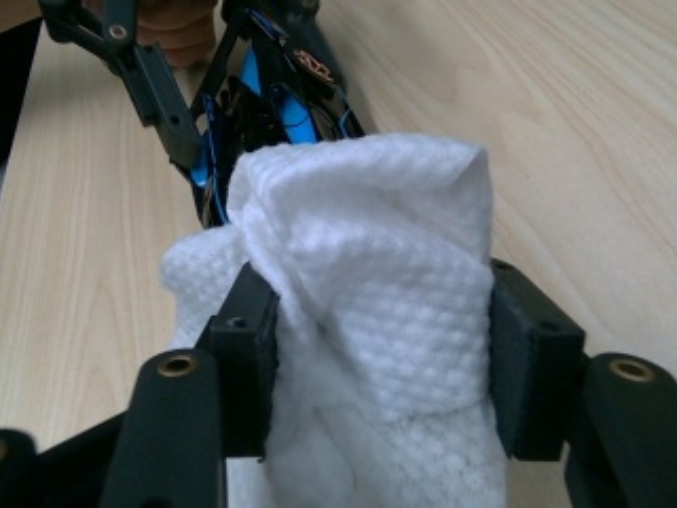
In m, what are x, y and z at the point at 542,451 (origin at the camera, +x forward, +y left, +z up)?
(0.073, -0.032, -0.031)

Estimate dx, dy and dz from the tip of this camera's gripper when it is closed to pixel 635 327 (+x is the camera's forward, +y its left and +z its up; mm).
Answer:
(13, -74, -13)

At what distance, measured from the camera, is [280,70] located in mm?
172

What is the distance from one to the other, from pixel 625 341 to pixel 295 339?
94mm

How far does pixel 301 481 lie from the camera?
0.08 metres

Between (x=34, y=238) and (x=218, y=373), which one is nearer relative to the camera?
(x=218, y=373)

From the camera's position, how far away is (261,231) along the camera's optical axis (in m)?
0.09

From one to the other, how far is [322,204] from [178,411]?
0.147ft

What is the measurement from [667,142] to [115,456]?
179 mm

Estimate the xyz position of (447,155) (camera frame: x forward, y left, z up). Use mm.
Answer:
(84, -20, 18)

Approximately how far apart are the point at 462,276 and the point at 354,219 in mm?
23

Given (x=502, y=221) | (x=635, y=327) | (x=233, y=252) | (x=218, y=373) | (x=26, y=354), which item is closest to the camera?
(x=218, y=373)

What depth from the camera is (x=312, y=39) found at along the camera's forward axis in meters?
0.18

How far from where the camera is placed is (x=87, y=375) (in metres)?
0.17

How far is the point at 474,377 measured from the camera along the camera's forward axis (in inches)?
3.36

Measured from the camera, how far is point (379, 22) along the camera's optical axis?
243mm

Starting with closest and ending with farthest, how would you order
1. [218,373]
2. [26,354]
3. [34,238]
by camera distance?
[218,373], [26,354], [34,238]

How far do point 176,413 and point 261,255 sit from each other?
0.04 meters

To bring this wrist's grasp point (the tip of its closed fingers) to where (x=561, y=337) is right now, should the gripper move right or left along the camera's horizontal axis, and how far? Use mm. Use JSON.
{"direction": "right", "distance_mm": 26}

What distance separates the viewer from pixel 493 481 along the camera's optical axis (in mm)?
83

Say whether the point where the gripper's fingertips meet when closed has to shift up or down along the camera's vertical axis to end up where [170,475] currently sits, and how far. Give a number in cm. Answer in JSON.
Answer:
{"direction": "down", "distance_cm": 1.7}

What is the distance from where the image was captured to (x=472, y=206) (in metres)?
0.09

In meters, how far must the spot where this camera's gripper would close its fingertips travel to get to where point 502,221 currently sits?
0.07

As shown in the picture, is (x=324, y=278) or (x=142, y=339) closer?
(x=324, y=278)

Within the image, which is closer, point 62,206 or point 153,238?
point 153,238

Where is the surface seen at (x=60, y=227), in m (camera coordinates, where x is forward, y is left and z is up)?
(0.224, 0.138, 0.013)

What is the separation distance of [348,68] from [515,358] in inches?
7.46
